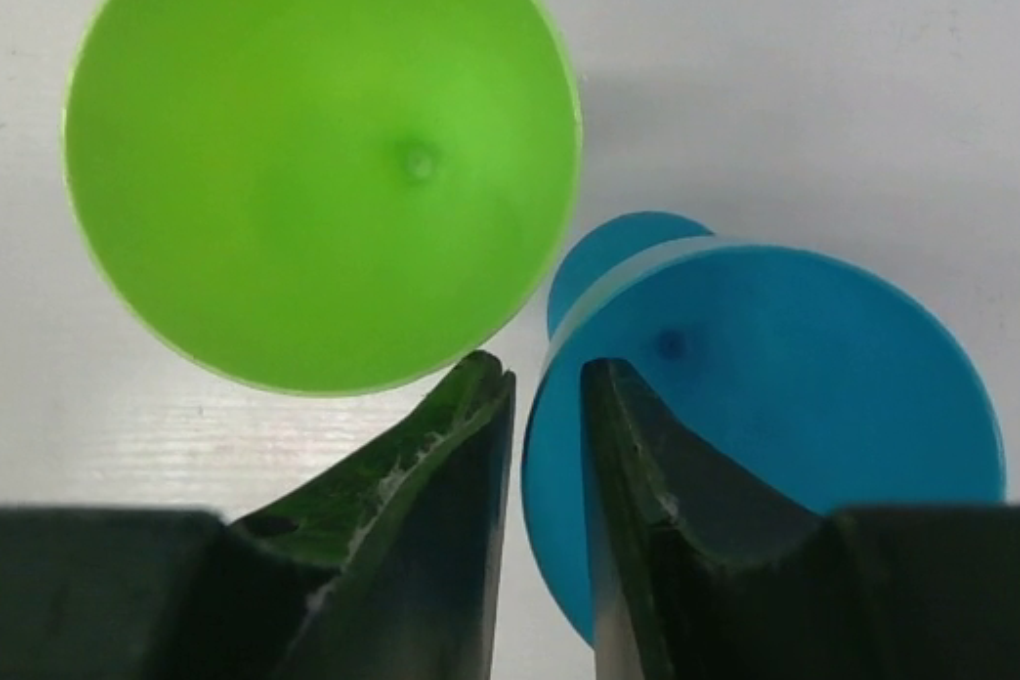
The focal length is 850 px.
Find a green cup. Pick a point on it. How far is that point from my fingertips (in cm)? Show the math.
Where the fingertips would meet: pixel (544, 365), depth ≈ 14.9 cm
Green cup: pixel (325, 118), depth ≈ 19.0 cm
Ahead = object depth − fingertip depth = 19.0 − 14.9 = 4.1 cm
Right of the fingertips ≈ -5.0 cm
Down from the fingertips ≈ -5.1 cm
Distance = √(ahead² + right² + down²) = √(4.1² + (-5.0)² + (-5.1)²) = 8.2 cm
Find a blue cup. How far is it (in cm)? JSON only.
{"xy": [792, 354], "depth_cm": 19.9}
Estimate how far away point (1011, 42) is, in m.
0.300
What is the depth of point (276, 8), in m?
0.155
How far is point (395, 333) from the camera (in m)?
0.169
